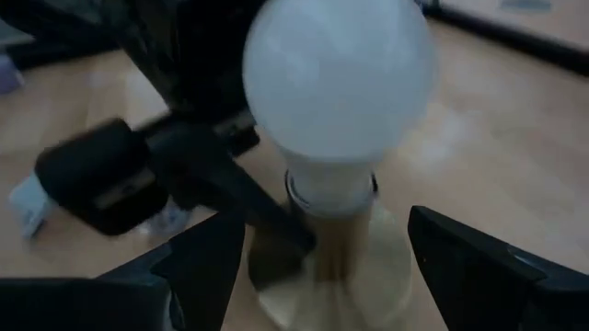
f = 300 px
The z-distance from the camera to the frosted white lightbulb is 81 mm.
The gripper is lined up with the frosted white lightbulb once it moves 1 mm to the right and 56 mm up.
